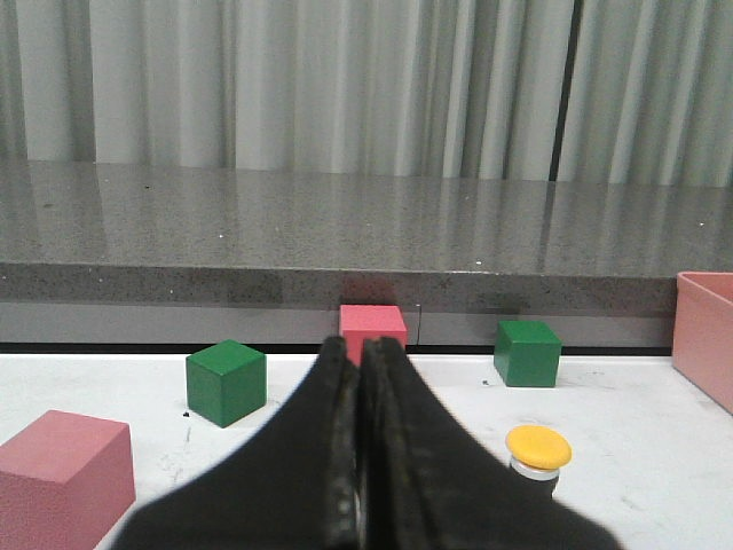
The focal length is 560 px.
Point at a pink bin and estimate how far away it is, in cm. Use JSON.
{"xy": [703, 321], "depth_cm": 54.6}
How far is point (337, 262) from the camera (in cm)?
58.9
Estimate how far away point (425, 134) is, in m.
1.195
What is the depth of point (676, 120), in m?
1.210
